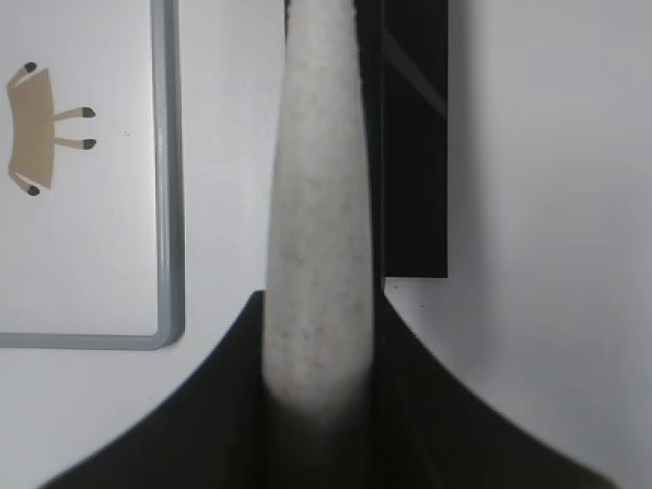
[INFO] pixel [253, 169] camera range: 269 millimeters
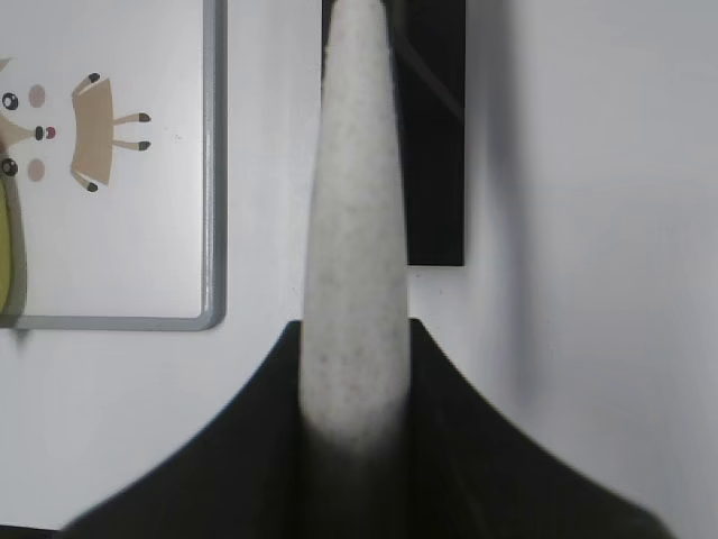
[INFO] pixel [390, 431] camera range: 84 millimeters
